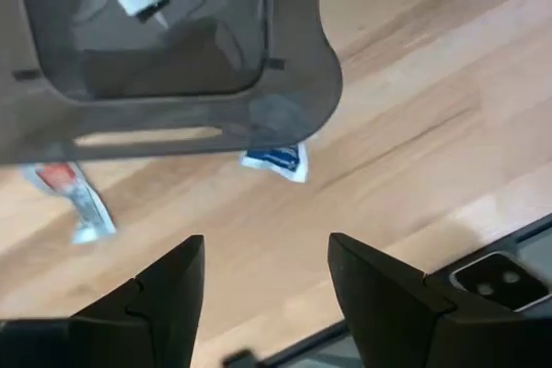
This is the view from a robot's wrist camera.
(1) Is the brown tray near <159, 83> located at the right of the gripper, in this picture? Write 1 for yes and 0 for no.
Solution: 0
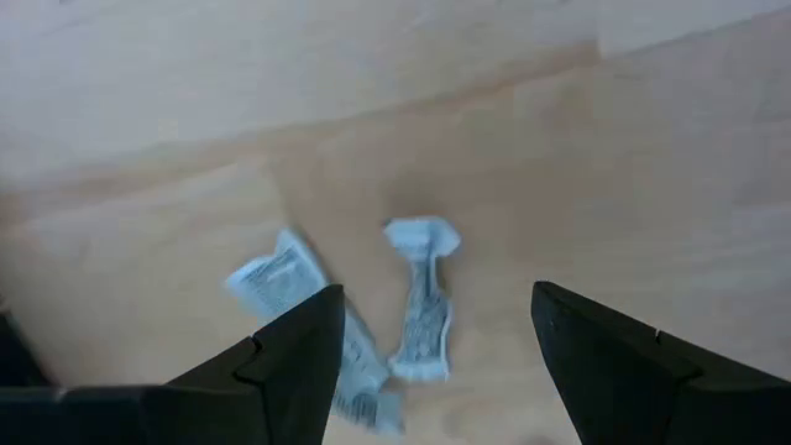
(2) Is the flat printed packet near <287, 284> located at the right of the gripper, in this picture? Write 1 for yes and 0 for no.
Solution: 0
